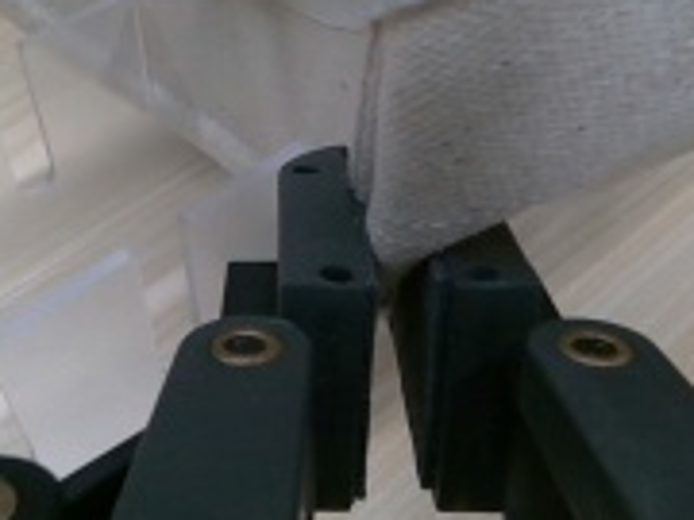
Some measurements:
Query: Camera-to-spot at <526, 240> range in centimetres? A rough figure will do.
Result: 23 centimeters
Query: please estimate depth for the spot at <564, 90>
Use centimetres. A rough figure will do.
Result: 8 centimeters
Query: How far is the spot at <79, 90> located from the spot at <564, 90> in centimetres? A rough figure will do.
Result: 14 centimeters
